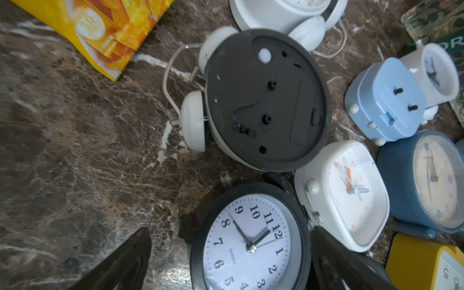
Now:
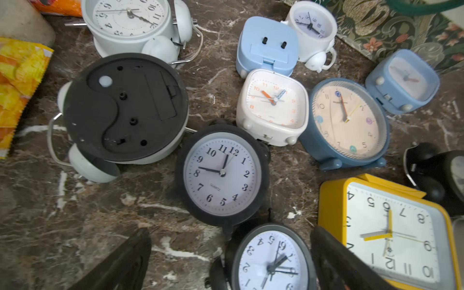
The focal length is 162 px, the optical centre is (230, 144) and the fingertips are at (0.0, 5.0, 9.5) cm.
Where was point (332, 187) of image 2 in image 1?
[414, 246]
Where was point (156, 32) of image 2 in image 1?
[319, 9]
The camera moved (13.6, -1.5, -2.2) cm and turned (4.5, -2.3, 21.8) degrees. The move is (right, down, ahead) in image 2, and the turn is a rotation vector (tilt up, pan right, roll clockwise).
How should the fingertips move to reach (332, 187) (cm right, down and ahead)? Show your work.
Same point in image 1: (414, 246)
Lens distortion: small
With the camera's turn undone = (414, 246) rotated by (-4.5, 2.3, -21.8) degrees = (467, 184)
Parallax in x = 467 - 332 = 135 px
Pixels from centre = 467 - 230 = 237 px
Depth = (focal length · move right - pixels from centre · move ahead) / parallax = (162 · 13.6 - 237 · (-2.2)) / 135 = (2203.2 - (-521.4)) / 135 = 2724.6 / 135 = 20.2 cm
Right of the camera ≈ 12.8 cm
Down from the camera ≈ 5.0 cm
Offset = (right, down, depth) - fingertips = (12.8, 5.0, 20.2) - (0.0, 5.0, 9.5) = (12.8, 0.0, 10.7) cm
Between the fingers? no
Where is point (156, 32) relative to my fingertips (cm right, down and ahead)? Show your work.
Same point in image 1: (319, 9)
Lens distortion: small
With the camera's turn undone = (319, 9) rotated by (-4.5, 2.3, -21.8) degrees = (269, 4)
Parallax in x = 269 - 156 = 113 px
Pixels from centre = 269 - 230 = 39 px
Depth = (focal length · move right - pixels from centre · move ahead) / parallax = (162 · 13.6 - 39 · (-2.2)) / 113 = (2203.2 - (-85.8)) / 113 = 2289 / 113 = 20.3 cm
Right of the camera ≈ -9.2 cm
Down from the camera ≈ -13.3 cm
Offset = (right, down, depth) - fingertips = (-9.2, -13.3, 20.3) - (0.0, 5.0, 9.5) = (-9.2, -18.3, 10.8) cm
Between the fingers? no
